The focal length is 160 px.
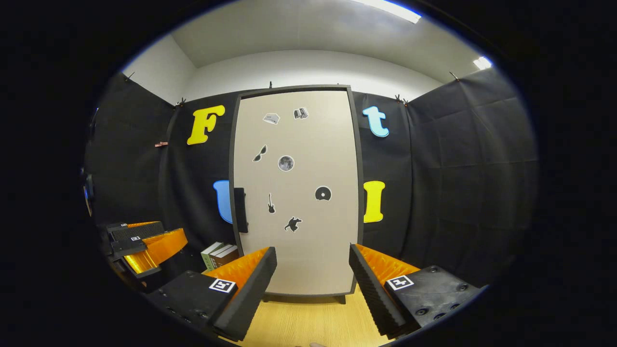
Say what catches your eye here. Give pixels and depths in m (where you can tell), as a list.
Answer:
- table (309, 323)
- handle (240, 210): 0.412 m
- door (298, 260): 0.411 m
- cabinet (296, 192): 0.421 m

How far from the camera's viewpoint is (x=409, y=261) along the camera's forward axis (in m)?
0.907

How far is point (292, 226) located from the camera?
0.416 m

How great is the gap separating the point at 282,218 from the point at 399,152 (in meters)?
1.008

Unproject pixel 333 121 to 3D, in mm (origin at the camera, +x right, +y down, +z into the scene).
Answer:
(73, -188, 430)

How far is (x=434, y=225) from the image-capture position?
0.765 metres

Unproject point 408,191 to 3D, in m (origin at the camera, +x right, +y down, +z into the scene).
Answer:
(0.745, 0.118, 0.995)

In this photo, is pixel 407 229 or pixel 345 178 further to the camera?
pixel 407 229

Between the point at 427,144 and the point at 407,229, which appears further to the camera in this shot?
the point at 407,229

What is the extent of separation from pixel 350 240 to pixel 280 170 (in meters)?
0.308

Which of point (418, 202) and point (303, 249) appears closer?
point (303, 249)

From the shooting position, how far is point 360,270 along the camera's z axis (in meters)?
0.098

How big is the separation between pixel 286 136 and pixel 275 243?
1.176 ft

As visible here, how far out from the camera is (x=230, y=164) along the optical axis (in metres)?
0.436

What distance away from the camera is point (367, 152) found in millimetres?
980

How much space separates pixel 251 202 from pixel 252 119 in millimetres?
293

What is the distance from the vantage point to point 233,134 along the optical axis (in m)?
0.445

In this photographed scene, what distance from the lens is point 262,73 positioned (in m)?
0.979
